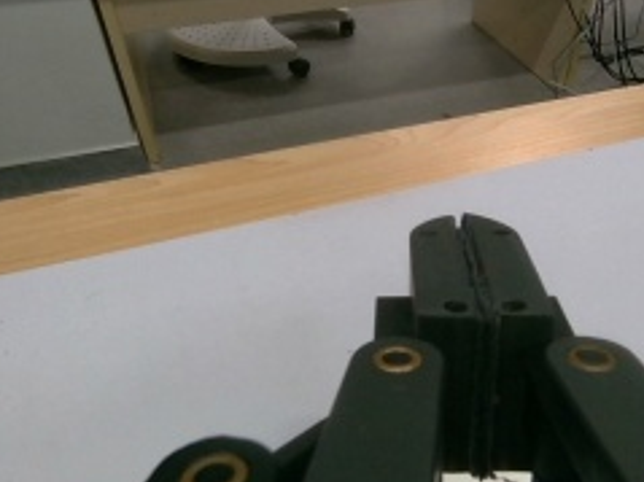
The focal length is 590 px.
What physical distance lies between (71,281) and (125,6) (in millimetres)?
1067

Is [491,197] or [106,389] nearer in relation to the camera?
[106,389]

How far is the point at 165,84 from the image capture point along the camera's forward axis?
177.6cm

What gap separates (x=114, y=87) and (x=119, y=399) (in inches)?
45.19

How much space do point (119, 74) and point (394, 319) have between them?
4.346 ft

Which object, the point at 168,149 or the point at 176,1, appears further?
the point at 168,149

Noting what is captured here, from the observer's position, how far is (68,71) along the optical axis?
1.23 m

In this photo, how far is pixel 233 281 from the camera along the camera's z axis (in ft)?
0.98

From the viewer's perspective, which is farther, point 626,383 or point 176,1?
point 176,1

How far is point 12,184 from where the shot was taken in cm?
135.1

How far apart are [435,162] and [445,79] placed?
1460 mm

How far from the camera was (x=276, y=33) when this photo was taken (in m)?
1.73

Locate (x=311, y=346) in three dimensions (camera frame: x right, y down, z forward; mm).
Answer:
(-4, 47, 265)

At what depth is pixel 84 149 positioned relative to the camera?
135.3 cm

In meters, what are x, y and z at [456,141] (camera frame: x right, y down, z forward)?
(0.099, -0.073, 0.419)

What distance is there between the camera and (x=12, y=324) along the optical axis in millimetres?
284

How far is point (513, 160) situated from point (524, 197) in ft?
0.24

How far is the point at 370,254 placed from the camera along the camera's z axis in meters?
0.31

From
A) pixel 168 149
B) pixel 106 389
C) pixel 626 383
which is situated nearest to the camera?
pixel 626 383

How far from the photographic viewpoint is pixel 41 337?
278 millimetres

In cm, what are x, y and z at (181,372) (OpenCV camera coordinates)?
(-5.9, 5.6, 25.9)

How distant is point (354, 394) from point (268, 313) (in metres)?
0.22

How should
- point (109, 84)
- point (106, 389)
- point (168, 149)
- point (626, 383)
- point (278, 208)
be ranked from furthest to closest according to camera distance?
point (168, 149) → point (109, 84) → point (278, 208) → point (106, 389) → point (626, 383)
